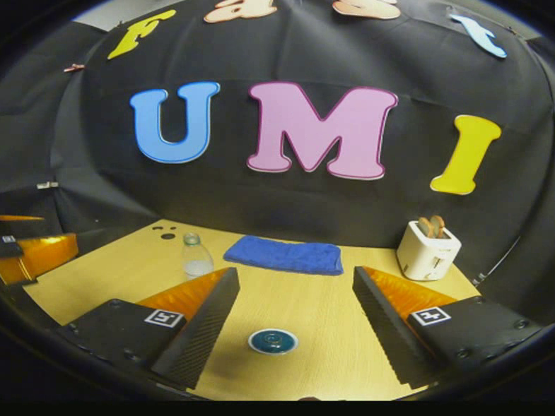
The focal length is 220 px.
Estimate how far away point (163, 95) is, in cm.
46.8
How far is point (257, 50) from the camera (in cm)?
40.4
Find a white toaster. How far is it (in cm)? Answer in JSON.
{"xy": [426, 254], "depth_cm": 48.0}
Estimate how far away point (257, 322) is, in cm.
38.6
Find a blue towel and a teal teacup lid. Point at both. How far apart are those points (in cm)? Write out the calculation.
Blue towel: pixel (304, 258), depth ~ 65.1 cm
Teal teacup lid: pixel (273, 341), depth ~ 32.1 cm
Difference across the image ~ 12.7 cm
Depth difference = 65.1 - 32.1 = 33.0 cm
Total distance = sqrt(difference across the image**2 + depth difference**2) = sqrt(12.7**2 + 33.0**2) = 35.4 cm
